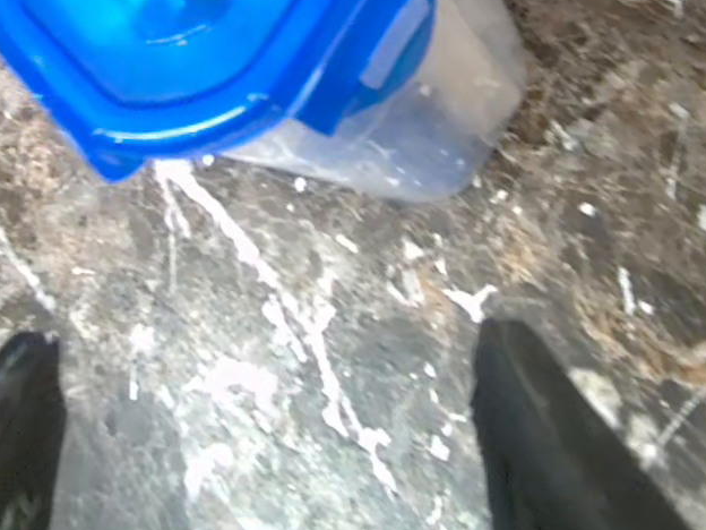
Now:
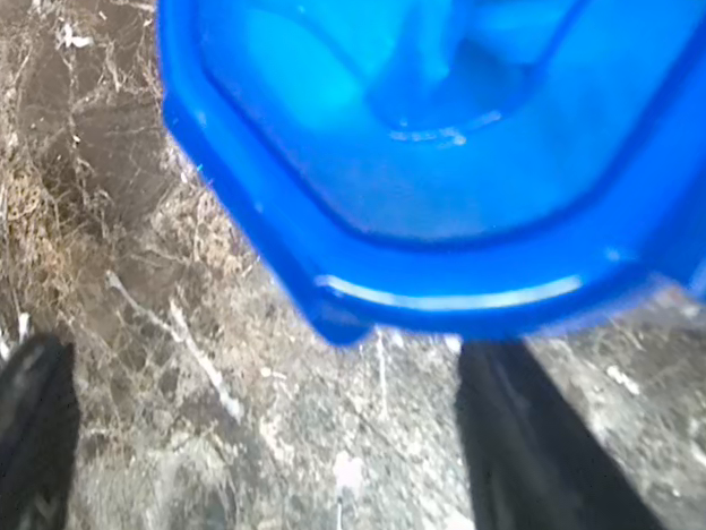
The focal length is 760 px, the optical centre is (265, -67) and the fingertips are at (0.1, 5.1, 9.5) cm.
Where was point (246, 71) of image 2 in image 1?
[53, 6]
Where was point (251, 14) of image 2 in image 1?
out of view
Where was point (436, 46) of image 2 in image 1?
out of view
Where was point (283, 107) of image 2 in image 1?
[77, 29]
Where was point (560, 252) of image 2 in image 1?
[229, 99]
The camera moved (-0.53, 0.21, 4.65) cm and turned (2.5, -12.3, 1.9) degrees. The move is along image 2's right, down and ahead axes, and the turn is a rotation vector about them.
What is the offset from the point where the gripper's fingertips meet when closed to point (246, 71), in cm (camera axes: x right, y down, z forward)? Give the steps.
Match in image 1: (53, 6)
Lens distortion: small, but non-square pixels can throw off triangulation
Depth: about 9.0 cm
Right of the camera = (x - centre x) * depth / focal length = (246 - 265) * 9.0 / 760 = -0.2 cm
Down from the camera = (y - centre y) * depth / focal length = (71 - (-67)) * 9.0 / 760 = 1.6 cm
Offset = (right, down, depth) - fingertips = (-0.2, 1.6, 9.0) - (0.1, 5.1, 9.5) = (-0.3, -3.5, -0.5) cm
Would closing now pinch that exact spot? no
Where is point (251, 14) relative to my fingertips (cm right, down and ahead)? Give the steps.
Match in image 1: out of view, so can't triangulate
Depth: about 9.2 cm
Right of the camera = (x - centre x) * depth / focal length = (251 - 265) * 9.2 / 760 = -0.2 cm
Down from the camera = (y - centre y) * depth / focal length = (14 - (-67)) * 9.2 / 760 = 1.0 cm
Offset = (right, down, depth) - fingertips = (-0.2, 1.0, 9.2) - (0.1, 5.1, 9.5) = (-0.3, -4.1, -0.3) cm
Would closing now pinch that exact spot? no
